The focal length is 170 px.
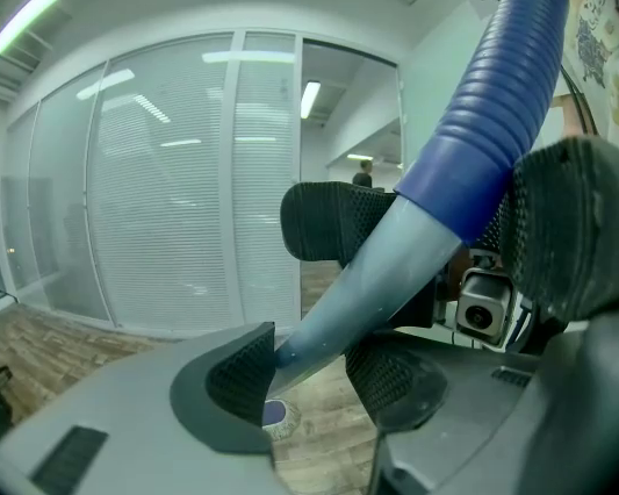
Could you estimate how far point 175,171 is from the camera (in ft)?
3.268

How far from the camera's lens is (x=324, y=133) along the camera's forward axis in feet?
16.347

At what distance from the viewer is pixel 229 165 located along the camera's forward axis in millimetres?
1085

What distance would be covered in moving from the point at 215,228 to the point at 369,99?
131.07 inches

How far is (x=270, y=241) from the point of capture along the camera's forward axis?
129.0cm

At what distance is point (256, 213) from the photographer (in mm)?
1217

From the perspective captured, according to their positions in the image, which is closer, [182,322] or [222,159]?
[222,159]

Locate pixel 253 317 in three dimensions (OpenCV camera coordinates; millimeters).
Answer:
(-471, 604, 1413)

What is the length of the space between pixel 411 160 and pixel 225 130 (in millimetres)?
1543

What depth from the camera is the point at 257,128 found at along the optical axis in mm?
1062

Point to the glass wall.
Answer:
[164,207]

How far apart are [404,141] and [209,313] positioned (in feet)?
7.603

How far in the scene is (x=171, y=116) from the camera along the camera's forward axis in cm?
87.6

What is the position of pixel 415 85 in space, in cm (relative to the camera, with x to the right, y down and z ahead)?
(94.1, -140.5, 103.3)

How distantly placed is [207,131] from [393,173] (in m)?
5.341

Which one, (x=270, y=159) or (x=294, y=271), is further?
(x=294, y=271)

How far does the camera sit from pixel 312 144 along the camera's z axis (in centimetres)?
500.9

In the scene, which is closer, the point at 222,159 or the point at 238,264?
the point at 222,159
